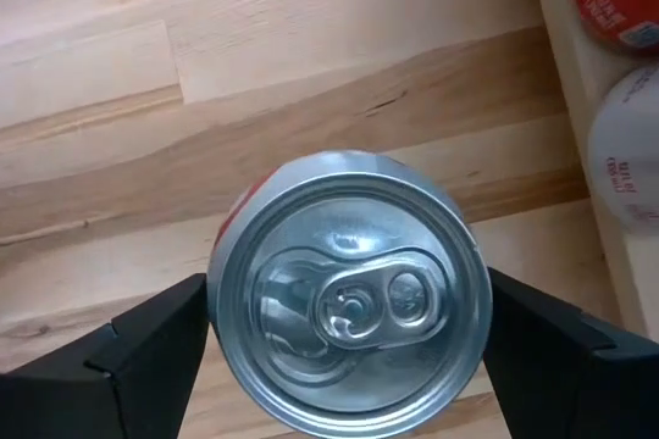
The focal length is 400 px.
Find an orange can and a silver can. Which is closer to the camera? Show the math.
Orange can: pixel (636, 23), depth: about 12.5 cm
Silver can: pixel (349, 287), depth: about 8.7 cm
Comparison: 8.7 < 12.5
Answer: silver can
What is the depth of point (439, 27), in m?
0.194
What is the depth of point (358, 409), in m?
0.088
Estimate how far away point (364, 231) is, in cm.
8.8
